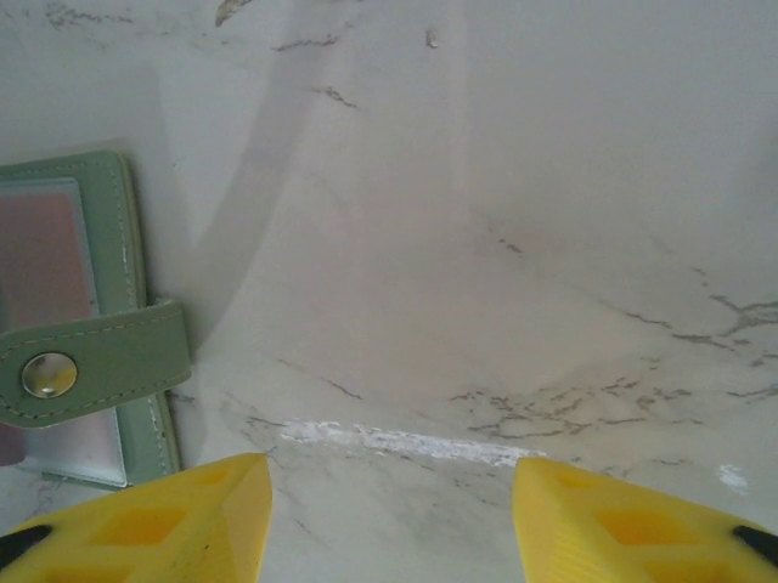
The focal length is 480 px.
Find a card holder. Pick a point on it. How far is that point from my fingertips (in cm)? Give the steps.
Where the fingertips would meet: pixel (391, 480), depth: about 9.3 cm
Card holder: pixel (125, 352), depth: about 11.8 cm
Ahead = object depth - fingertip depth = 11.8 - 9.3 = 2.5 cm
Right of the fingertips: about -6.6 cm
Down from the fingertips: about -2.2 cm
Distance = sqrt(ahead^2 + right^2 + down^2) = sqrt(2.5^2 + (-6.6)^2 + (-2.2)^2) = 7.4 cm
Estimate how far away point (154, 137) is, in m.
0.126
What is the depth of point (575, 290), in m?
0.098
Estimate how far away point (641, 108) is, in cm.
8.8
